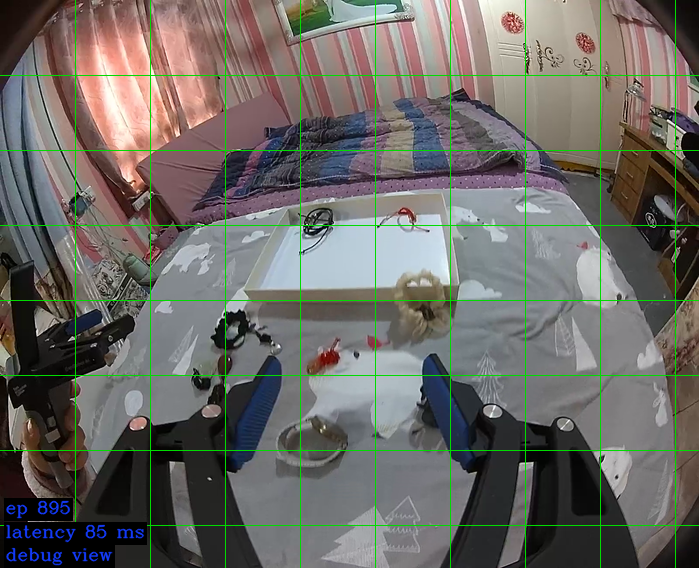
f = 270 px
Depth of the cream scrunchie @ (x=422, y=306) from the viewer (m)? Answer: approximately 0.341 meters
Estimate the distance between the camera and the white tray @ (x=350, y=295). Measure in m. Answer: approximately 0.374 meters
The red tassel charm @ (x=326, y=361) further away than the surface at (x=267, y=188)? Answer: nope
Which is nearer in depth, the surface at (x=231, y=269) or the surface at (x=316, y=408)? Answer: the surface at (x=316, y=408)
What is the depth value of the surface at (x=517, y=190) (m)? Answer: approximately 0.487 meters
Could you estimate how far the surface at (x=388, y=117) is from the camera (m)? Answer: approximately 1.780 meters
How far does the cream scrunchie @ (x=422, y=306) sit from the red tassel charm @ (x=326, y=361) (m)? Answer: approximately 0.141 meters
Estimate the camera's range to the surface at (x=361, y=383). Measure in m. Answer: approximately 0.303 meters
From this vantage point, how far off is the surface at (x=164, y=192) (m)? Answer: approximately 1.345 meters
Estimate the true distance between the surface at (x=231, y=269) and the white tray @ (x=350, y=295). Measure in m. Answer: approximately 0.290 meters
